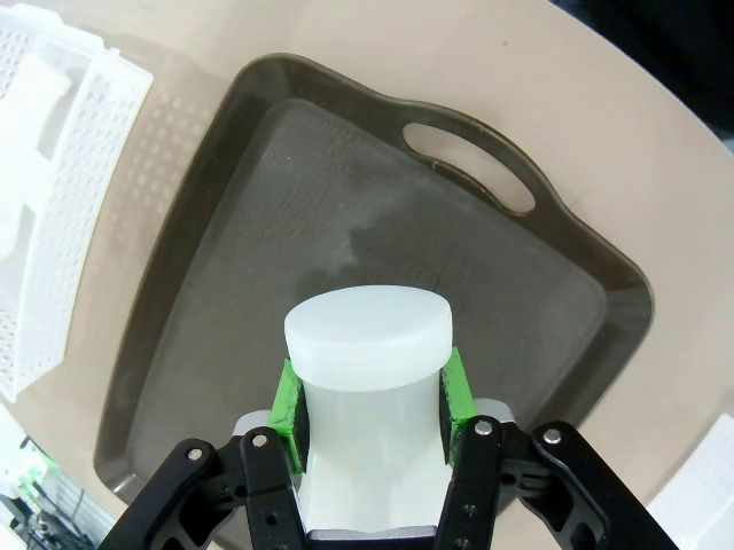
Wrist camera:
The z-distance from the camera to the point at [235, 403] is 27.8 cm.
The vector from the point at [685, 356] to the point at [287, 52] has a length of 33.7 cm.
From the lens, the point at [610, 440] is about 24.9 cm away.
